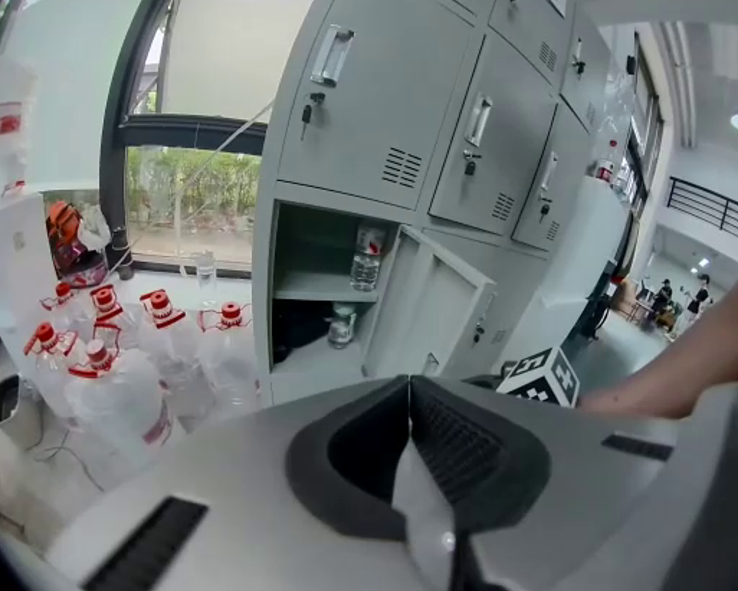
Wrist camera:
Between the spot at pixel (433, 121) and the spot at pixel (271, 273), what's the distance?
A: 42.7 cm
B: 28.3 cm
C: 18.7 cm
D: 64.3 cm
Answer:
A
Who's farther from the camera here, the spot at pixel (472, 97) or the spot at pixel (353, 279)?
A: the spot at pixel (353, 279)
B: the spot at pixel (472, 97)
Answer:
A
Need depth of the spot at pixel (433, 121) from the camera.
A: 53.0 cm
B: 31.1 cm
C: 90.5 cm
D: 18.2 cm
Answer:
B
